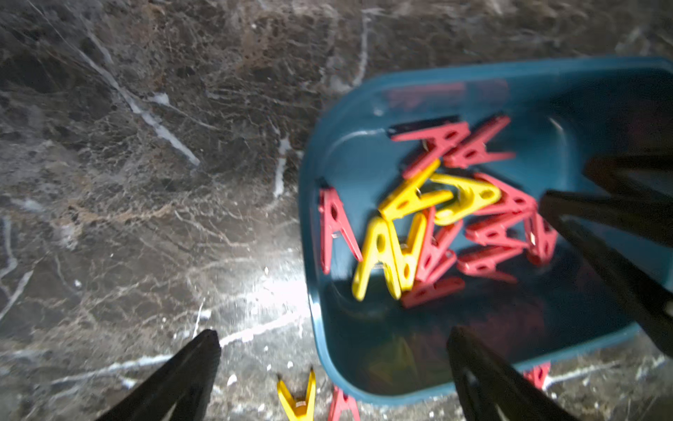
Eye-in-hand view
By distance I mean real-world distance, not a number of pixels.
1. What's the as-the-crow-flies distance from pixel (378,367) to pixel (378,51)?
The distance is about 196 millimetres.
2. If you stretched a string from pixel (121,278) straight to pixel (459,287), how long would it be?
Around 249 millimetres, point to point.
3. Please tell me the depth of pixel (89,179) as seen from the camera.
About 147 millimetres.
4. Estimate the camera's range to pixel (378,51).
Close to 165 millimetres.
